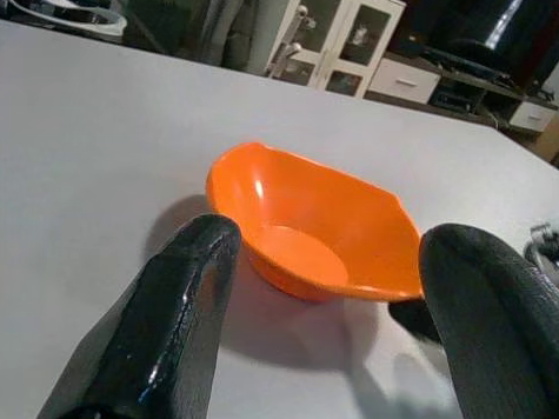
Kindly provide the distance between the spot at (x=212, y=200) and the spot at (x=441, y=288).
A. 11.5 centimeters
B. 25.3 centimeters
B. 25.3 centimeters
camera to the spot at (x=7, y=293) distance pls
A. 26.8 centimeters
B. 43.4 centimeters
A. 26.8 centimeters
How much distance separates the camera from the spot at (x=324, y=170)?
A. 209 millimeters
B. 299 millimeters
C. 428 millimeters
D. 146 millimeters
C. 428 millimeters
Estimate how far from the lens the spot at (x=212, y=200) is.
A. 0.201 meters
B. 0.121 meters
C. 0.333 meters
C. 0.333 meters
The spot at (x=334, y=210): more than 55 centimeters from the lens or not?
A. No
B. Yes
A. No
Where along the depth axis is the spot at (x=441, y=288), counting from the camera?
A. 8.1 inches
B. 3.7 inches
B. 3.7 inches
